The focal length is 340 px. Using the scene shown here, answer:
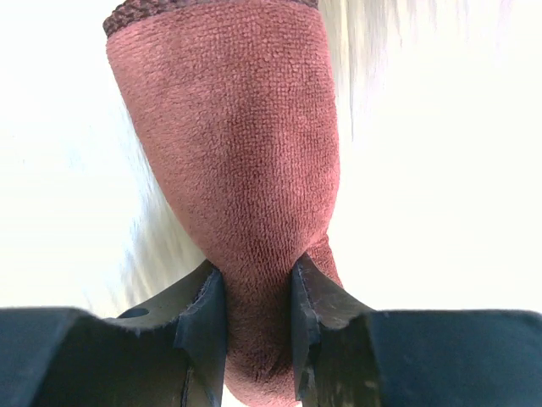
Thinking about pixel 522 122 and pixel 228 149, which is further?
pixel 522 122

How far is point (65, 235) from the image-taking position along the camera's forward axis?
0.140m

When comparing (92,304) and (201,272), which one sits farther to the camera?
(92,304)

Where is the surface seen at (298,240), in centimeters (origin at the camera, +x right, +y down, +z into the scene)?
(0.8, 1.1, 10.9)

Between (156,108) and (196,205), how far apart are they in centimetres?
3.1

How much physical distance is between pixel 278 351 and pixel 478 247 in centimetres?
15.4

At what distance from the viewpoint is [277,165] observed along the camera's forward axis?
0.329 ft

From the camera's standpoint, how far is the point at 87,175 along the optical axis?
13.5 cm

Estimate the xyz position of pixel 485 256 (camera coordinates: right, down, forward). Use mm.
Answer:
(132, 31, 206)

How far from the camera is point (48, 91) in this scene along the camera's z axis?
12.3 cm

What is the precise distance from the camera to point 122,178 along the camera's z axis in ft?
0.454

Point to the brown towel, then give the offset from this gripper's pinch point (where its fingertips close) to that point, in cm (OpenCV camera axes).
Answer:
(229, 127), offset (-0.7, -4.2, -5.3)

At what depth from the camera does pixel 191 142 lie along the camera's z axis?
0.322 ft

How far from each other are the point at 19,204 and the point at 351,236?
14.9cm

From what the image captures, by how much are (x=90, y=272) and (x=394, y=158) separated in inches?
6.03

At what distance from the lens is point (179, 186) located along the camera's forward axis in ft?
0.341

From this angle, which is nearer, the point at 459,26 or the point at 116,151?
the point at 116,151

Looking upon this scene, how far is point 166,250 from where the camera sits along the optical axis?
0.153 metres
